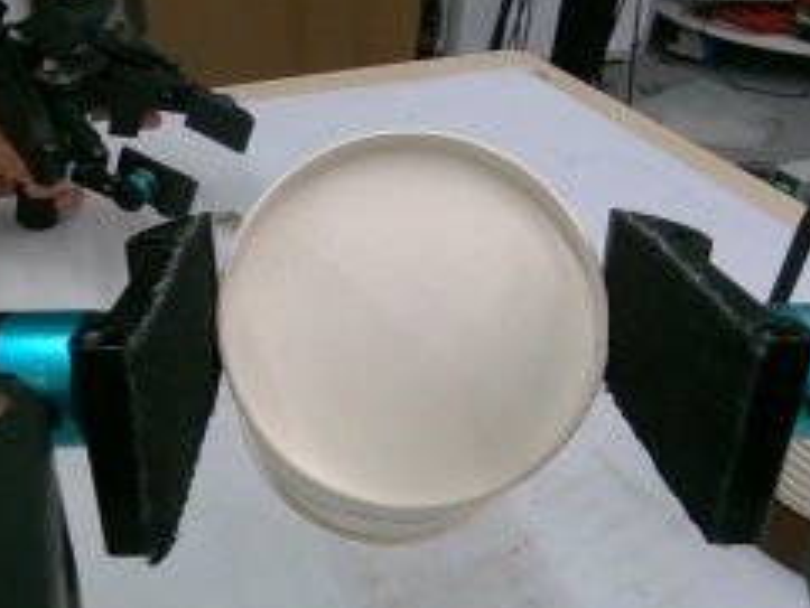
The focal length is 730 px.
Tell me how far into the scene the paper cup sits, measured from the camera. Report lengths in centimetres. about 10.3 cm
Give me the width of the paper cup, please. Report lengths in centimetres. about 5.5 cm
